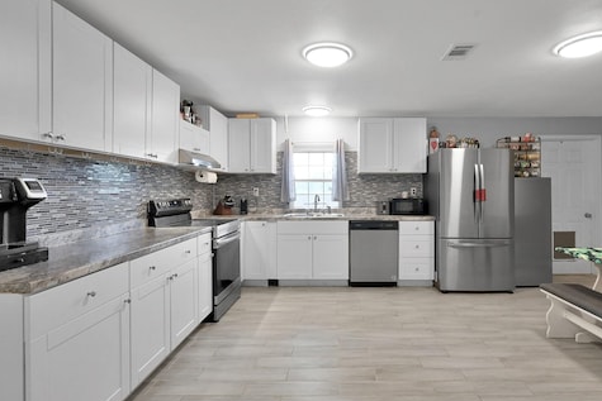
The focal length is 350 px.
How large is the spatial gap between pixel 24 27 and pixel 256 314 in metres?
2.87

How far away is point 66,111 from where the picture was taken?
2.05m

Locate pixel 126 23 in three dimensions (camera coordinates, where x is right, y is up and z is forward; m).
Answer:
(-1.17, 1.21, 2.43)

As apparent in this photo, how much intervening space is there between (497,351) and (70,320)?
281cm

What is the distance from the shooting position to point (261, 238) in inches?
186

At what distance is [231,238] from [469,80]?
9.96ft

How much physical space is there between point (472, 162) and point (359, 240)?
69.3 inches

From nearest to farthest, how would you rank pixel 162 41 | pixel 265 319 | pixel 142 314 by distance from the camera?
pixel 142 314
pixel 162 41
pixel 265 319

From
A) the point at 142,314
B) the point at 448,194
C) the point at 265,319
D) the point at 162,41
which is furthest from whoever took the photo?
the point at 448,194

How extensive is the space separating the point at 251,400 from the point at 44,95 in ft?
6.67

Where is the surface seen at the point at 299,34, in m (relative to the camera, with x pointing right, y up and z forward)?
(0.00, 1.21, 2.49)

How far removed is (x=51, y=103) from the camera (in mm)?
1950

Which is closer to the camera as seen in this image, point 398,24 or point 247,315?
point 398,24

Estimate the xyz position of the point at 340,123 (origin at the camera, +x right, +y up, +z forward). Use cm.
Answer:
(62, 119, 522)

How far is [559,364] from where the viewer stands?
93.3 inches

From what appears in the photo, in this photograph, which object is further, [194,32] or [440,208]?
[440,208]

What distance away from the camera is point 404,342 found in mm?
2862

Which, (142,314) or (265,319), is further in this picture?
(265,319)

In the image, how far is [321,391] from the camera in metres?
2.21

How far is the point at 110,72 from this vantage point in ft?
8.05

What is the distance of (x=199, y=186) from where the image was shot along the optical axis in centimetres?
496

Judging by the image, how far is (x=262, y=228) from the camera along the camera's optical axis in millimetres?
4726

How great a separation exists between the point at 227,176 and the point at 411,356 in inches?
148
